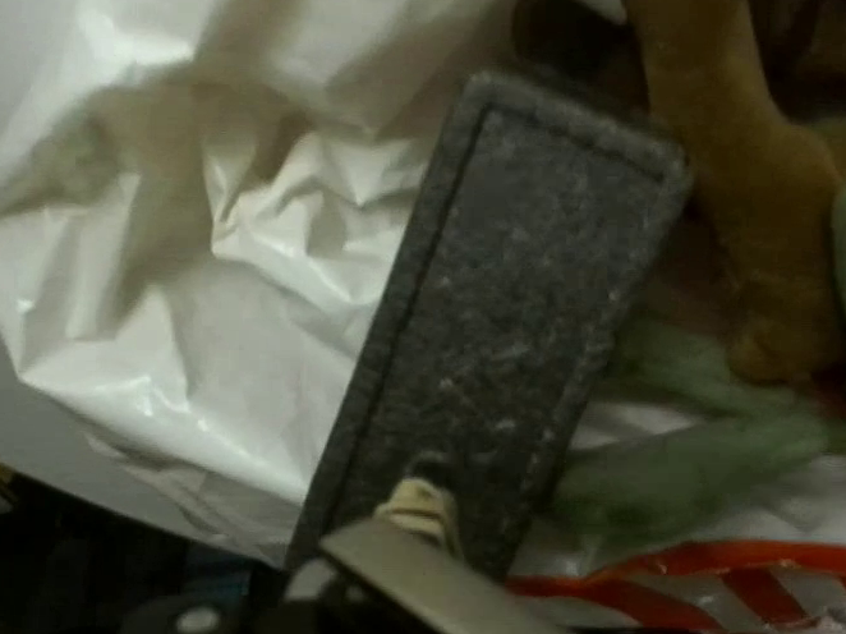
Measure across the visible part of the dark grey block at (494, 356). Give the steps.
Physical size ≈ 4.6 cm
Edges: (379, 310), (590, 395)
Apparent size = √((590 − 379)² + (395 − 310)²) = 227 px
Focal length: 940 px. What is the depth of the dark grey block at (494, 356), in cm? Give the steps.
Distance from the camera = focal length × physical size ÷ apparent size = 940 × 4.6 ÷ 227 = 19.0 cm
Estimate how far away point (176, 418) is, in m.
0.226
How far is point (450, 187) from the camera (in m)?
0.178
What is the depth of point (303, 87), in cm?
18.5
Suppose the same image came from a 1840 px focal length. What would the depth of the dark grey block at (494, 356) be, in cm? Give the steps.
Distance from the camera = focal length × physical size ÷ apparent size = 1840 × 4.6 ÷ 227 = 37.3 cm
